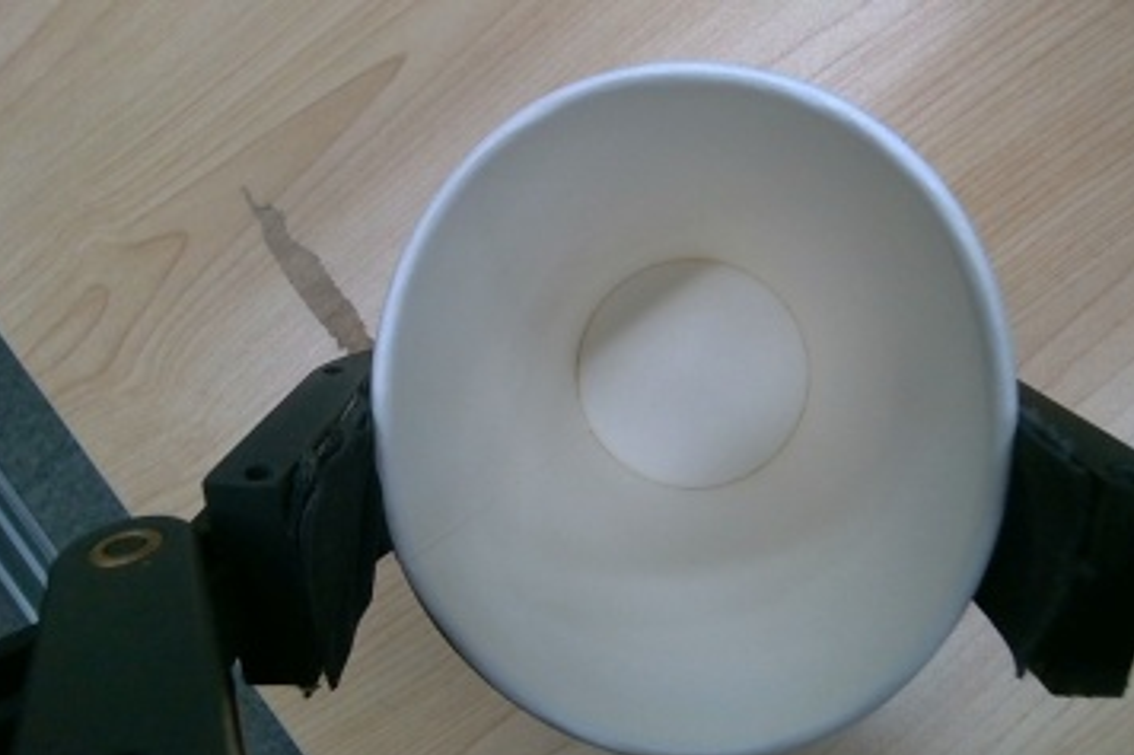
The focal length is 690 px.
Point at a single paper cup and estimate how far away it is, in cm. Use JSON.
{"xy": [692, 415], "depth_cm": 14.6}
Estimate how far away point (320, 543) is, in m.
0.073
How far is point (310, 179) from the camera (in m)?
0.175
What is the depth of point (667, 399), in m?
0.147
